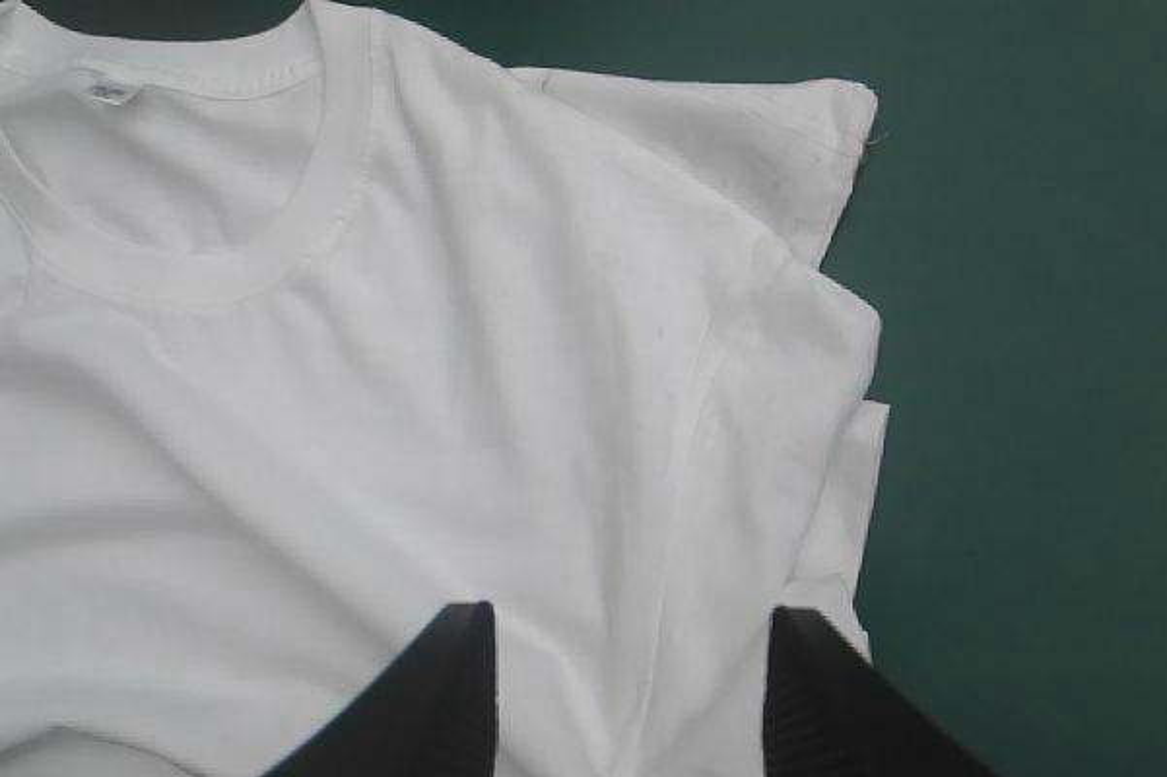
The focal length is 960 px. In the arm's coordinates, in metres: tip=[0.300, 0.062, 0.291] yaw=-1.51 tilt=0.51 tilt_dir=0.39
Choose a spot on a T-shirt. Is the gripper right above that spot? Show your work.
T-shirt: pixel (389, 387)
Where the gripper would land: (727, 587)
Offset right in the picture ≈ -0.122 m
Offset up in the picture ≈ 0.069 m
Picture right, in the arm's axes = (cos(yaw), sin(yaw)) = (cos(-1.51), sin(-1.51)) = (0.061, -0.998)
Picture up, in the arm's axes = (-sin(yaw), cos(yaw)) = (0.998, 0.061)
Move = offset right · picture right + offset up · picture up = -0.122 · (0.061, -0.998) + 0.069 · (0.998, 0.061) = (0.061, 0.126) m
Goal = tip + move = (0.300, 0.062) + (0.061, 0.126) = (0.361, 0.188) m
Distance to move = √(0.061² + 0.126²) = 0.140 m
Lined up (within 0.02 m)? 0.140 ≥ 0.02, so no
